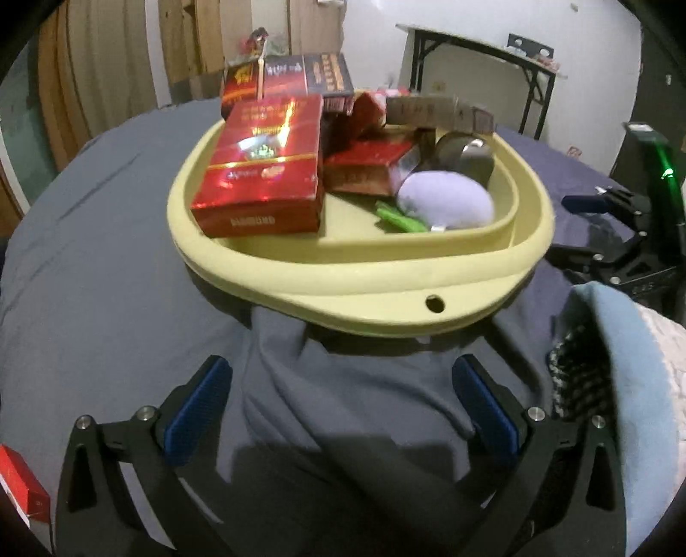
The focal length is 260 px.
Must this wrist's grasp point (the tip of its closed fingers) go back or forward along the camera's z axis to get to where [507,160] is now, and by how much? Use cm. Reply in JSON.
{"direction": "forward", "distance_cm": 3.3}

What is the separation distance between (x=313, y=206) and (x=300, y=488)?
0.112 m

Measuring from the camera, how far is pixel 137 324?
114 millimetres

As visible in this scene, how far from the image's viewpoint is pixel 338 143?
17.3cm

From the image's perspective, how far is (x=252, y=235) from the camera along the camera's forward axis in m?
0.116

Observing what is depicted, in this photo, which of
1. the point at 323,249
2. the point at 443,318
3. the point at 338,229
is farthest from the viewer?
the point at 338,229

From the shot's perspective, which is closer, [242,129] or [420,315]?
[420,315]

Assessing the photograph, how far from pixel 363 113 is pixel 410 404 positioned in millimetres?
190

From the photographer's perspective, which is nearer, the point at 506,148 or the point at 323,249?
the point at 323,249

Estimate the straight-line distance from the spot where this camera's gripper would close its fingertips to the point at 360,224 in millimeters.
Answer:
75

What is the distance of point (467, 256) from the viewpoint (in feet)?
0.333

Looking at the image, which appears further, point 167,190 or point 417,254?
point 167,190

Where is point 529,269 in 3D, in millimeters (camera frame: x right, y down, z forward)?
(93, -6, 105)

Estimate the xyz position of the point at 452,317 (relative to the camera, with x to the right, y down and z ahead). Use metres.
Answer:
(0.042, 0.013, 0.091)

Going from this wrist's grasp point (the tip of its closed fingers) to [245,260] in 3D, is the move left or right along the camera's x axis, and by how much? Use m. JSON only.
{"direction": "left", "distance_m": 0.038}

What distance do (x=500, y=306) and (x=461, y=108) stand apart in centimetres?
12.1

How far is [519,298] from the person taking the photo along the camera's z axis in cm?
12.1

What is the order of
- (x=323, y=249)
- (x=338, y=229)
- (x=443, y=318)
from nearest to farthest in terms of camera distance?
(x=443, y=318) < (x=323, y=249) < (x=338, y=229)

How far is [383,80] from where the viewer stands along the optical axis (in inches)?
58.24

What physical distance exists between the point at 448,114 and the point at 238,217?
5.19 inches

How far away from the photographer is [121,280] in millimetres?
130

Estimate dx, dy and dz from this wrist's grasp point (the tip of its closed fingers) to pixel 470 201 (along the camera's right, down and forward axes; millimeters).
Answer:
(75, -80, 1)

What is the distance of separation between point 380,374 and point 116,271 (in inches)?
7.13

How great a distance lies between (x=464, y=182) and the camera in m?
0.136

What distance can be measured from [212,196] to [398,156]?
11.1cm

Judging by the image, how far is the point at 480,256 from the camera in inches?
4.02

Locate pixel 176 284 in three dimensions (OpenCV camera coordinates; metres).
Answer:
(-0.094, 0.002, 0.131)
